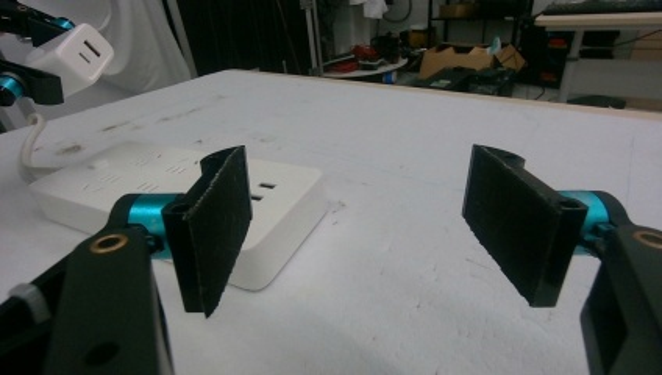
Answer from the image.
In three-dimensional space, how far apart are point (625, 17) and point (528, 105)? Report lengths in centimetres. 101
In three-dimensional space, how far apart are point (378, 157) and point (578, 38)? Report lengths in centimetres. 152
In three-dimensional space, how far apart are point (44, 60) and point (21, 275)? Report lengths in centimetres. 14
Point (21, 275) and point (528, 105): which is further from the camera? point (528, 105)
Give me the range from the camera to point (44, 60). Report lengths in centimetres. 22
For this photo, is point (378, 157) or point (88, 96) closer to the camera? point (378, 157)
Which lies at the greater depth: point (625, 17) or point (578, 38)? point (578, 38)
